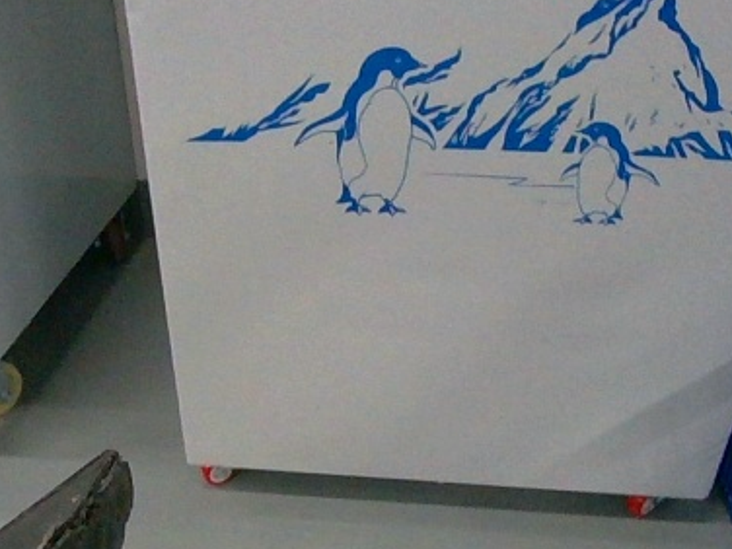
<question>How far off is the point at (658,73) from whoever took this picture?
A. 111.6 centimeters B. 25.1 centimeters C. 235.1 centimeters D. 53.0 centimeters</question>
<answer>D. 53.0 centimeters</answer>
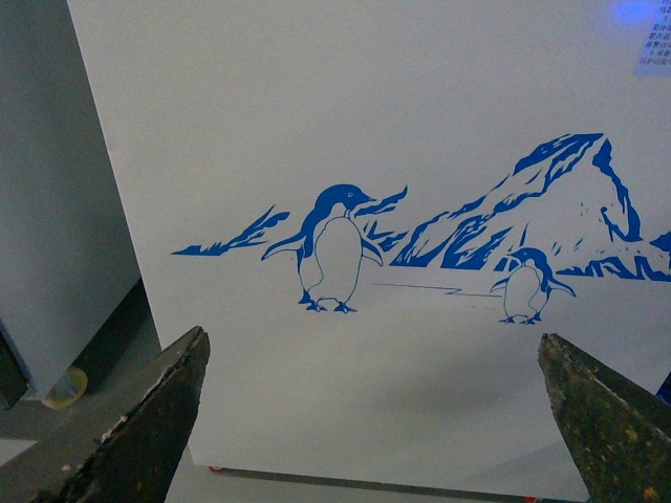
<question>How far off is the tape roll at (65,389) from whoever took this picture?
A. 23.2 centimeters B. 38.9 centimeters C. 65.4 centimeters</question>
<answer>C. 65.4 centimeters</answer>
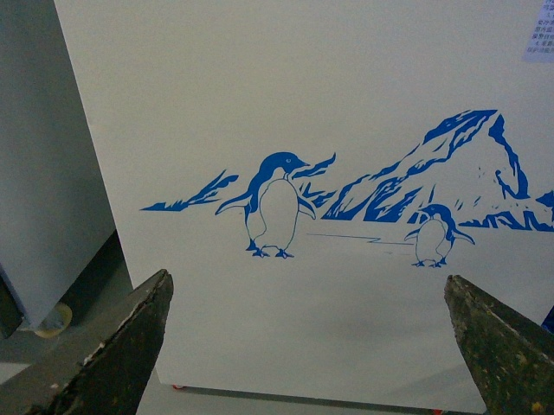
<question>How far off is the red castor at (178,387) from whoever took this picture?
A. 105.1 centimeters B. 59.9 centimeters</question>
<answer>B. 59.9 centimeters</answer>
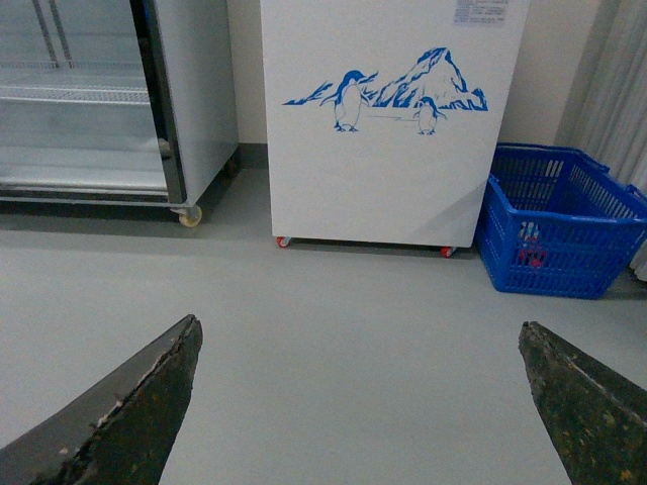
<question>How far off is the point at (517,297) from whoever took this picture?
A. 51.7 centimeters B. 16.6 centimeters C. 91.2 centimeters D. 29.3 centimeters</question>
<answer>C. 91.2 centimeters</answer>
